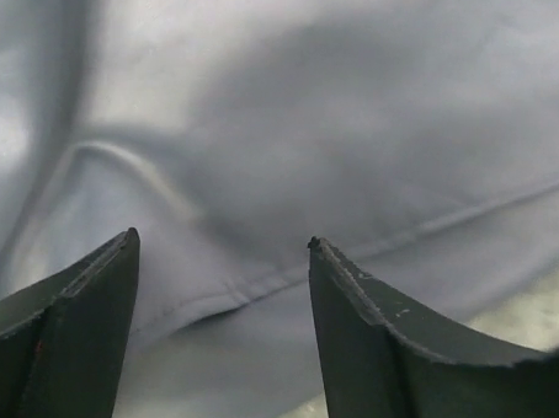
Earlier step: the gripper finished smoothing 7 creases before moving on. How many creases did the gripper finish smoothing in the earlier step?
It finished smoothing 7 creases.
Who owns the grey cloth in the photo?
Can't tell from the photo.
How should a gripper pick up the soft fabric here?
Pinch a raised fold or an edge gently, then lift slowly so it doesn't slip or snag.
With the surface at (95, 320) as zero, what's the depth of the surface at (30, 235)? A rough figure will do.
Measured from the camera, the surface at (30, 235) sits behind the surface at (95, 320) by 8cm.
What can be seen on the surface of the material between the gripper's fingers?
It has soft folds and creases, with a raised seam-like line running across it.
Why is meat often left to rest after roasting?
Resting lets the juices settle back into the meat so it stays moist when cut.
